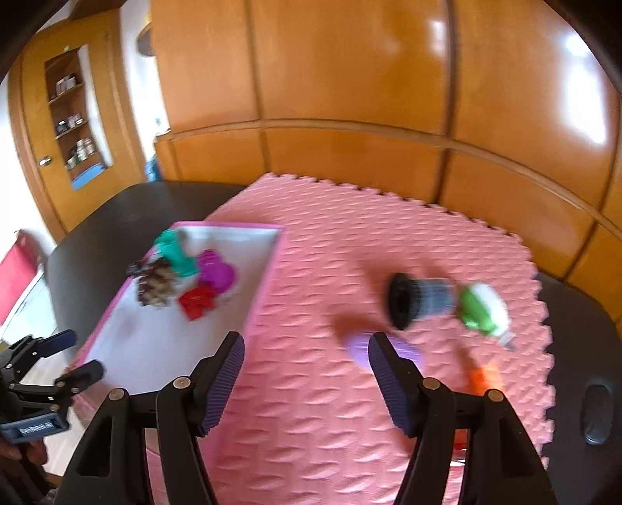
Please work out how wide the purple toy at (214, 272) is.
Width-wise, the purple toy at (214, 272) comes in at 35 mm.
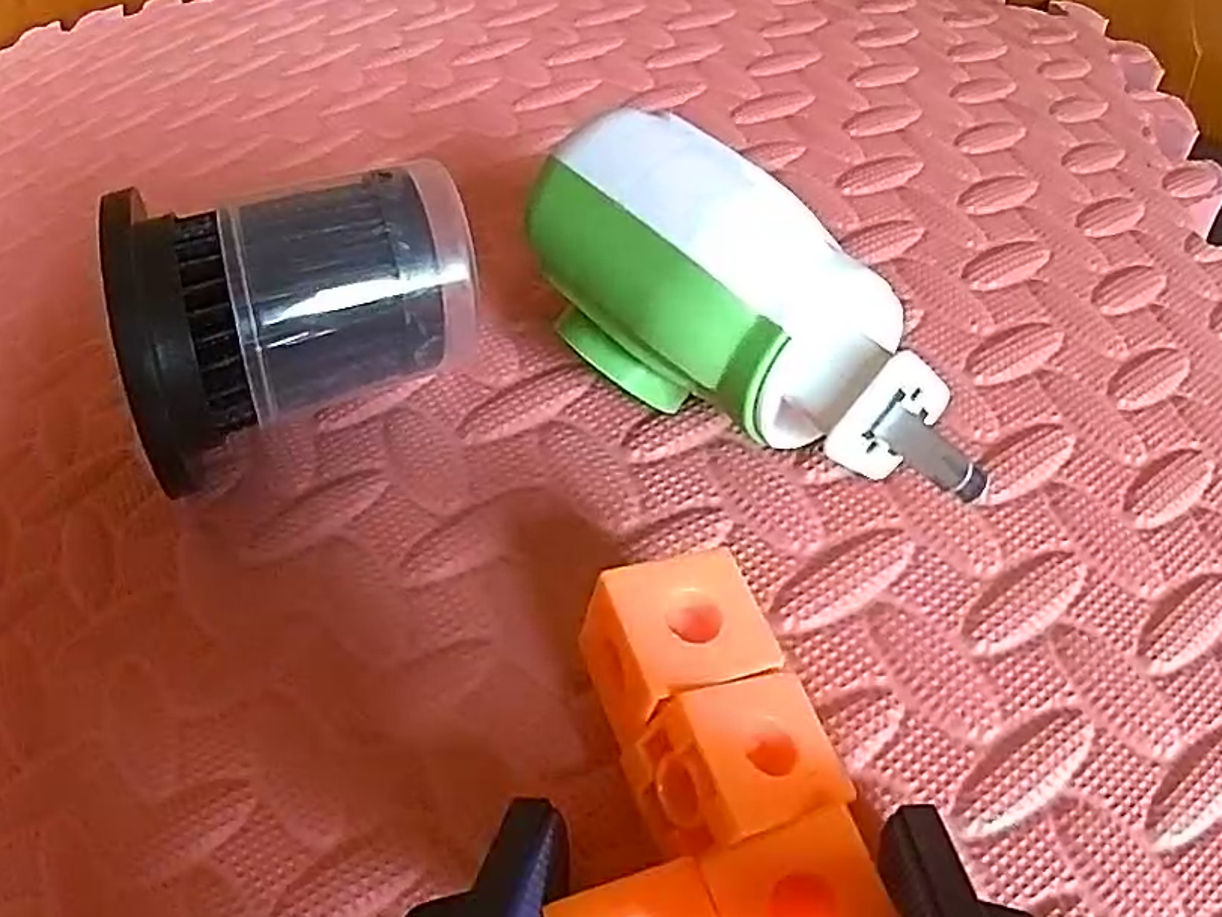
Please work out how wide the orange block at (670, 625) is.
Width-wise, the orange block at (670, 625) comes in at 26 mm.
